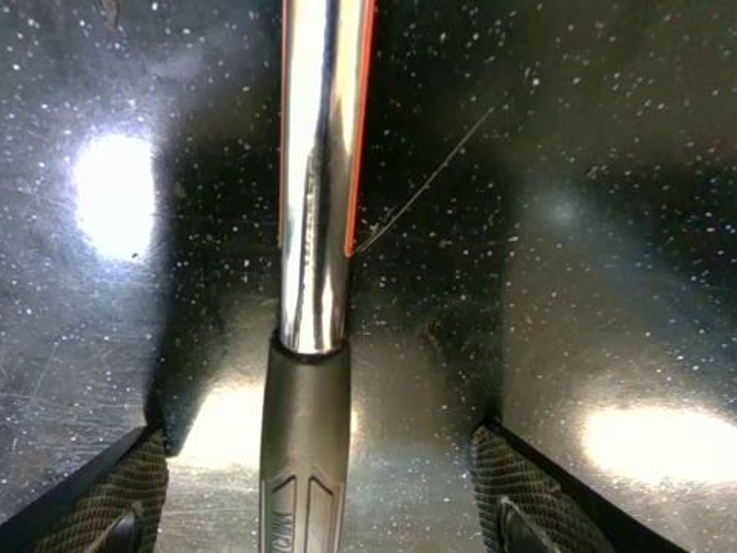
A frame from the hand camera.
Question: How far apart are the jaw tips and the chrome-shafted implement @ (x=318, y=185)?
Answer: approximately 2.1 in

